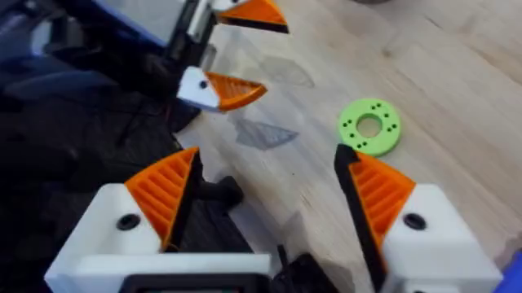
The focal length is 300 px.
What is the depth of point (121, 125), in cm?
168.6
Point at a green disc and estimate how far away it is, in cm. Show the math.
Pixel: (376, 109)
Edges: (340, 115), (400, 135)
Size in pixels = sqrt((400 - 340)**2 + (135 - 115)**2) = 63 px
Actual size ~ 8.8 cm
Depth = focal length * actual size / size in pixels = 300 * 8.8 / 63 = 41.9 cm
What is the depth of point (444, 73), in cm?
44.5
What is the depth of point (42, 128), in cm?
186.0
